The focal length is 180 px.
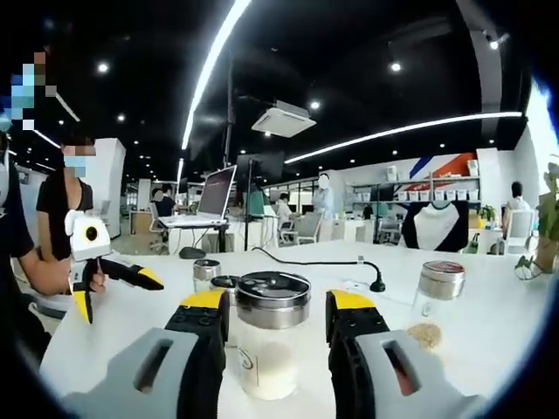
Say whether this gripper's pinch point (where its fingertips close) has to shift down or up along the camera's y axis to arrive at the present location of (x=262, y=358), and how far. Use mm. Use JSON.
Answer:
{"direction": "down", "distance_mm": 48}

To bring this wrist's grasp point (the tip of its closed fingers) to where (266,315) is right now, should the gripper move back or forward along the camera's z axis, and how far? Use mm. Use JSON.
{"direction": "back", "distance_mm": 29}

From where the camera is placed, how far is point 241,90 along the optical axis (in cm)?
266.7

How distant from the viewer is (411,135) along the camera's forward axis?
11.305ft

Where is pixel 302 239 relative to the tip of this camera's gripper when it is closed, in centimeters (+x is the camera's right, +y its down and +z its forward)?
(32.8, 35.6, 236.1)

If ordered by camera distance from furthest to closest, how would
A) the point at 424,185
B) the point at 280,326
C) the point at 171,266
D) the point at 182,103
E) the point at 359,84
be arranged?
the point at 424,185 > the point at 182,103 > the point at 359,84 > the point at 171,266 > the point at 280,326

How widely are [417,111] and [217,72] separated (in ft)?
12.26

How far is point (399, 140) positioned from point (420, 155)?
0.81 m

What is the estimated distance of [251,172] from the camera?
2006mm

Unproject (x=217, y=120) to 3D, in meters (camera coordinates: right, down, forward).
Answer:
(-0.247, -0.366, 0.672)

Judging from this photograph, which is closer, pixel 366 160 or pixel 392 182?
pixel 392 182

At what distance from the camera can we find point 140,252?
9.238ft

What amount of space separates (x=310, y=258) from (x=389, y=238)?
3.97m

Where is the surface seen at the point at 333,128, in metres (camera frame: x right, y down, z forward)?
(1.290, -1.882, 3.879)

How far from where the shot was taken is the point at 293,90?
268.4 centimetres

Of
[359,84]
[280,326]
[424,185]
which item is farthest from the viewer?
[424,185]

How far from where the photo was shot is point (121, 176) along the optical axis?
150.91 inches

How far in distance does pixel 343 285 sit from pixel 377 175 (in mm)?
5407

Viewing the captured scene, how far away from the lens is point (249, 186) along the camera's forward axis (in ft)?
6.31

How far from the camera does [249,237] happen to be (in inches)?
86.47

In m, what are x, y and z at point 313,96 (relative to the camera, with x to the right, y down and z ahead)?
(0.630, -2.020, 2.813)

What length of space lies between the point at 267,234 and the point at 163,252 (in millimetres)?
2206

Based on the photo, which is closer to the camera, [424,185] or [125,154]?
[424,185]

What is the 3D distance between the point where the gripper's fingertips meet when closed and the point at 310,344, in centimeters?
13.7

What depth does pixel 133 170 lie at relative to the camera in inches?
192.79

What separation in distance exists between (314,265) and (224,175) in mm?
553
